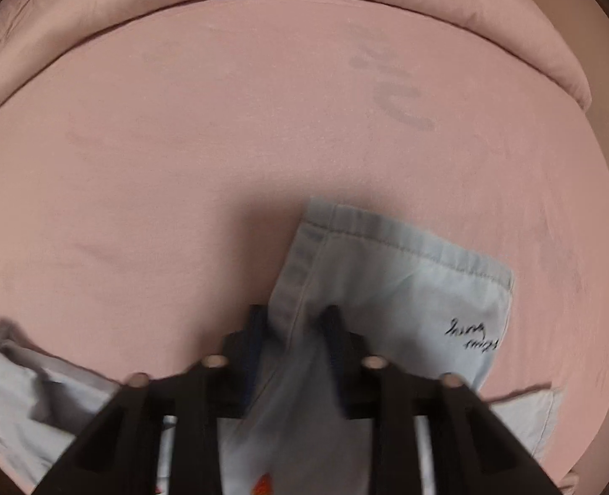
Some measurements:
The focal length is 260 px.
the bed @ (212, 141) distance from lens ... 11 cm
sensor-to-pants @ (402, 293) distance ... 12 cm
direct distance the bed @ (212, 141)–the pants @ (402, 293) ... 12 cm
the spot at (159, 147) z-depth ... 11 cm
